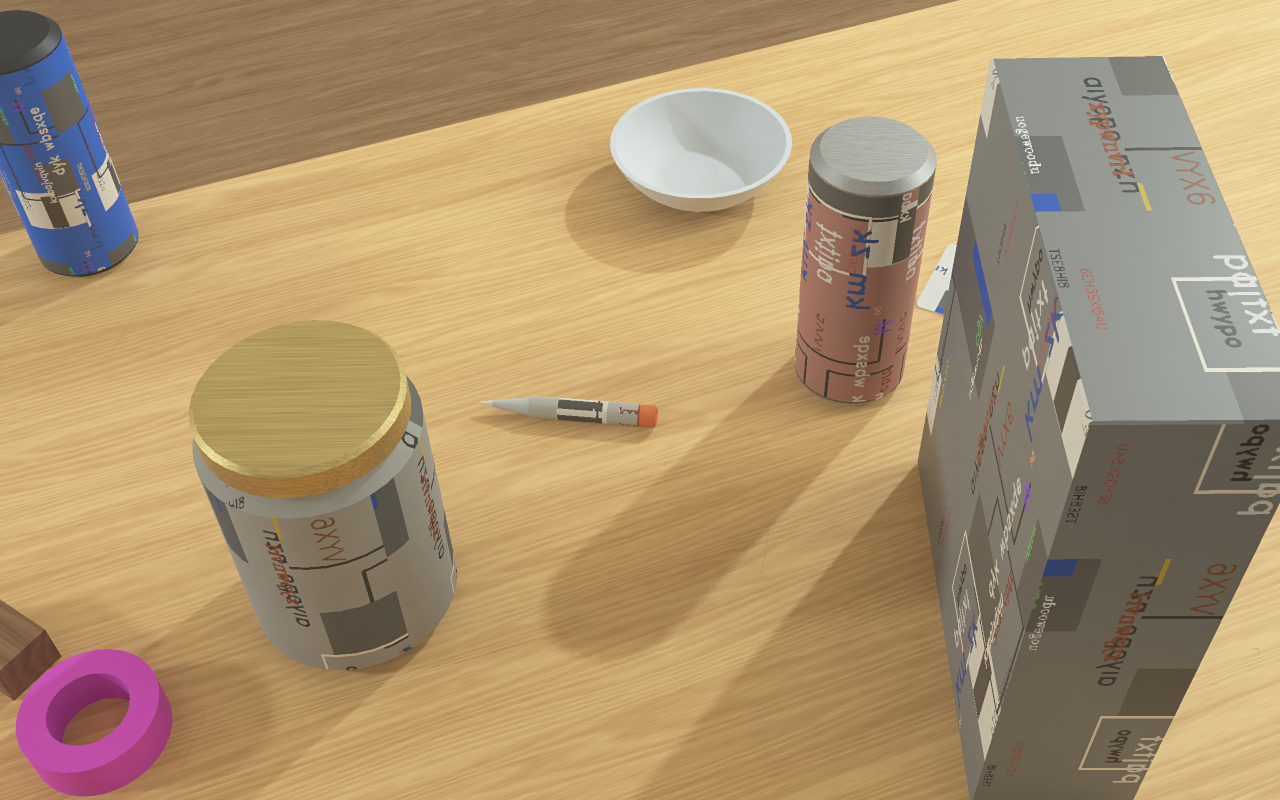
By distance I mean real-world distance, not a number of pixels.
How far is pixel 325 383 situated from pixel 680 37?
2136mm

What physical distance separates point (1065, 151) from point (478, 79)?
2118mm

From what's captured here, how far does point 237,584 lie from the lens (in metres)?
0.602

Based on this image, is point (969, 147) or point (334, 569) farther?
point (969, 147)

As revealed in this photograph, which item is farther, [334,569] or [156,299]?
[156,299]

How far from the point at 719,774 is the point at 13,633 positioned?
29.2 cm

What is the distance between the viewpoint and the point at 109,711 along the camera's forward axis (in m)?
0.561

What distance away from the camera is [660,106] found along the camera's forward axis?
79.0cm

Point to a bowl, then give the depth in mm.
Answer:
(701, 148), 796 mm

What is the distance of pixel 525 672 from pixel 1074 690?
220mm

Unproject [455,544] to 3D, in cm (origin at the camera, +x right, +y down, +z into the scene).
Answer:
(-8.2, 6.4, 61.3)

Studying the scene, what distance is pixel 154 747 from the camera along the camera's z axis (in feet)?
1.775

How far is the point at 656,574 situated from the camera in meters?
0.598

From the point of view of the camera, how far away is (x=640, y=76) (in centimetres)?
245.0

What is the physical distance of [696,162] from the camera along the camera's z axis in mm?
787

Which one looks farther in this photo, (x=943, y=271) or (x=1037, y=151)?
(x=943, y=271)

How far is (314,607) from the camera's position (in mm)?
531

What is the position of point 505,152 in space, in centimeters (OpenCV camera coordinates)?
(-7.8, -14.4, 80.6)
